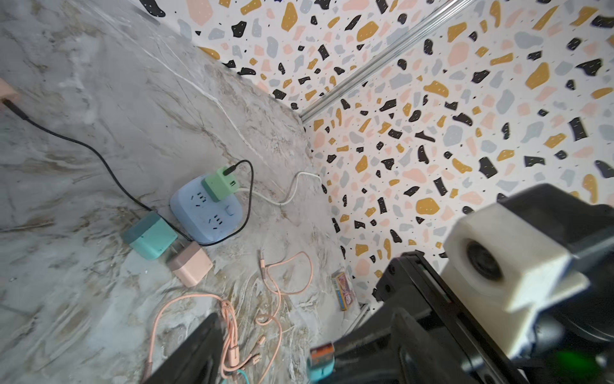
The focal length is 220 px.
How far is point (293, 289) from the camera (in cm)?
48.0
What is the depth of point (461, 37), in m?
0.658
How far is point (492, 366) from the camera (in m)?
0.119
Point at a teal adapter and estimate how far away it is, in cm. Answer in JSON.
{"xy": [150, 236], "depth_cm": 26.5}
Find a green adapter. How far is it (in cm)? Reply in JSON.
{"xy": [220, 186], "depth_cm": 33.1}
